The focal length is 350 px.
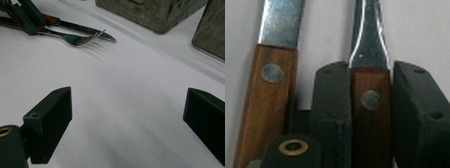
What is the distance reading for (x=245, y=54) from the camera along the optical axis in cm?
11.3

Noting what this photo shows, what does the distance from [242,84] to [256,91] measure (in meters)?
0.01

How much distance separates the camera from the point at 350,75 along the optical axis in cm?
9.4

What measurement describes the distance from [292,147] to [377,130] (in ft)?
0.09

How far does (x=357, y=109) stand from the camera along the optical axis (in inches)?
3.57

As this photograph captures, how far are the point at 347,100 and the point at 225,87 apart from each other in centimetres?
4.8

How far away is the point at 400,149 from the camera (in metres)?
0.08

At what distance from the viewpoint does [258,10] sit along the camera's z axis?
0.388 feet

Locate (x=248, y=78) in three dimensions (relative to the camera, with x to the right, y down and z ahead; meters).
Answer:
(-0.026, -0.002, 0.104)

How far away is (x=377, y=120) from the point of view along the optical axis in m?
0.09

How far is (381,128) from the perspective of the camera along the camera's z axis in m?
0.09

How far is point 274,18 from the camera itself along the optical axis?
0.11m

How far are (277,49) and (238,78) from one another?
0.056 ft

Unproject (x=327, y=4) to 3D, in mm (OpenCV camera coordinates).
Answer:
(-3, -28, 122)

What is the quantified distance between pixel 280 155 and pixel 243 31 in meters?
0.06

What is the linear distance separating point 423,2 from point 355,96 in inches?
2.15

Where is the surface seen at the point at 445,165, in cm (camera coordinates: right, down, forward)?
(2.2, 1.7, 7.3)

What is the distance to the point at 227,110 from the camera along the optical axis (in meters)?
0.11
